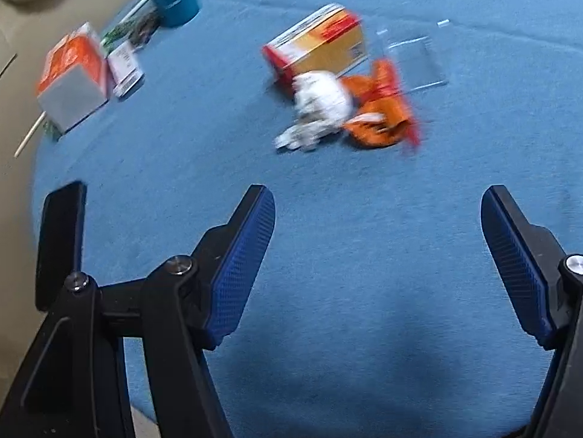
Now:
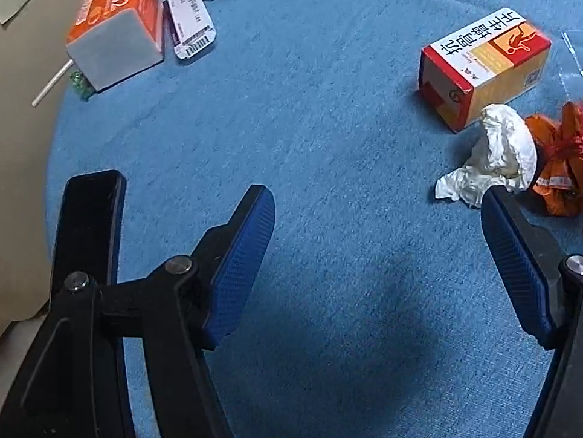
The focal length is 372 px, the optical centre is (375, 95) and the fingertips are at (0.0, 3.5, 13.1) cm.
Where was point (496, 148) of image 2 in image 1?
[301, 100]
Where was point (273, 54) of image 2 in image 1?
[182, 79]
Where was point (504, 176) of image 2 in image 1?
[317, 120]
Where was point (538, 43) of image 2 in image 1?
[348, 23]
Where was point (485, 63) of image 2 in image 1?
[303, 46]
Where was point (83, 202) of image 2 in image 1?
[58, 212]
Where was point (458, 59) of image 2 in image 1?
[285, 48]
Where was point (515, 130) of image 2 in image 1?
[314, 84]
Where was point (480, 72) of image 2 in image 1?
[298, 53]
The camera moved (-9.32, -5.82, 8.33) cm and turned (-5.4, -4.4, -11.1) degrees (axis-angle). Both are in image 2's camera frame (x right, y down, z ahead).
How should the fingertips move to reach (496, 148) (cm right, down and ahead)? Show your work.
In image 1: (301, 100)
Lens distortion: small
With the camera's turn undone = (301, 100) rotated by (5.4, 4.4, 11.1) degrees = (334, 54)
Disparity in x = 334 - 496 = -162 px
Pixels from centre = 334 - 375 = -41 px
Depth = (focal length * move right - pixels from centre * move ahead) / disparity = (372 * (-9.32) - (-41) * 8.33) / (-162) = (-3467.04 - (-341.53)) / (-162) = -3125.51 / (-162) = 19.3 cm
Right of the camera: about 6.6 cm
Down from the camera: about 2.9 cm
From the fingertips = (right, down, depth) - fingertips = (6.6, 2.9, 19.3) - (0.0, 3.5, 13.1) = (6.6, -0.6, 6.2) cm
Between the fingers? no
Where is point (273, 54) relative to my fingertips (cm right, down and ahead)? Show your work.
In image 1: (182, 79)
Lens distortion: too large to triangulate
Estimated depth: about 31.1 cm
Right of the camera: about -8.7 cm
Down from the camera: about -3.6 cm
From the fingertips = (right, down, depth) - fingertips = (-8.7, -3.6, 31.1) - (0.0, 3.5, 13.1) = (-8.7, -7.1, 18.0) cm
Between the fingers? no
